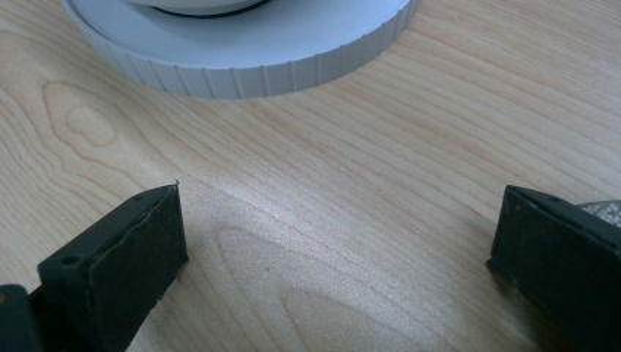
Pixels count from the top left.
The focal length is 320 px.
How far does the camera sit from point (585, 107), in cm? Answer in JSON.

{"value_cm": 12.0}

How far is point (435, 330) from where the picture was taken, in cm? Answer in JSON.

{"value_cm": 8.6}

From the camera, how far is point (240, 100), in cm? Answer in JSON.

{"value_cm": 12.2}

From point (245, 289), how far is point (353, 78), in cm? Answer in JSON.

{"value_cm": 8.8}

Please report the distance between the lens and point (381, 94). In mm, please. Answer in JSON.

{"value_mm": 123}

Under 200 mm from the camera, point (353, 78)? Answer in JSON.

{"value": true}

